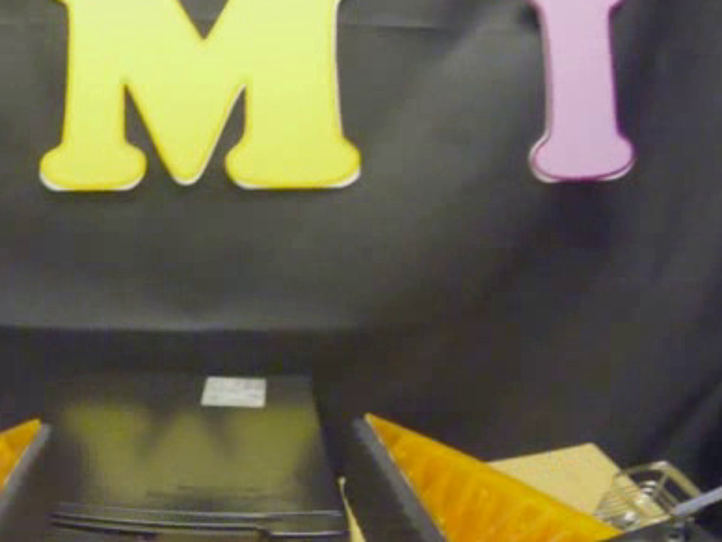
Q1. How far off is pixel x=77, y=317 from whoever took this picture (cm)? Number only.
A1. 60

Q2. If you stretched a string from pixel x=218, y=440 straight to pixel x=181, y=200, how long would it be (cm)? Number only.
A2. 32

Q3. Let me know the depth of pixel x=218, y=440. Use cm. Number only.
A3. 40

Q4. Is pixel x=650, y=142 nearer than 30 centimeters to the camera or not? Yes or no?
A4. no

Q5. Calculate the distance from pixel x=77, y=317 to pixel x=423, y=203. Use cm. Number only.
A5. 41

